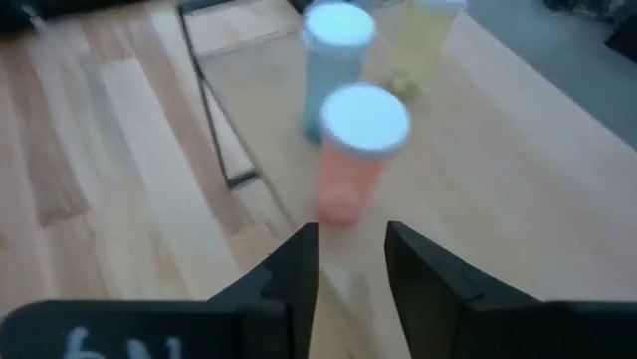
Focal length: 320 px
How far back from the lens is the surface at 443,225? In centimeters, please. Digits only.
15.1

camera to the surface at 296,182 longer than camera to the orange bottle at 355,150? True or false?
True.

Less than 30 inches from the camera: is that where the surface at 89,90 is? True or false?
True.

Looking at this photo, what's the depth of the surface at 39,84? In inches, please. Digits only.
14.2

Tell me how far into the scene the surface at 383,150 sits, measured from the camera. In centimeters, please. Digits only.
9.6

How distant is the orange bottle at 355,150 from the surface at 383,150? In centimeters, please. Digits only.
0.8

